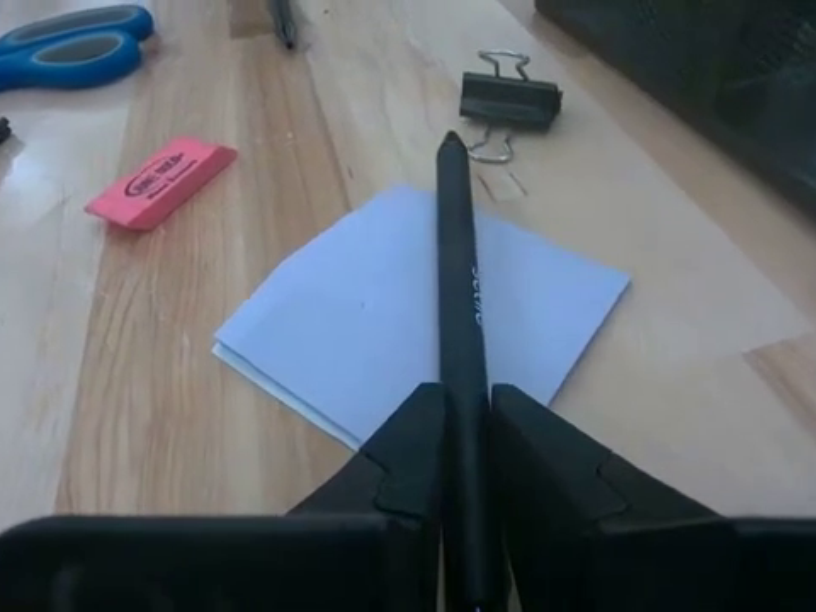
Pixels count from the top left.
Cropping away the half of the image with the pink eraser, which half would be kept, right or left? Right.
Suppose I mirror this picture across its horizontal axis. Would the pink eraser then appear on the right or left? Left.
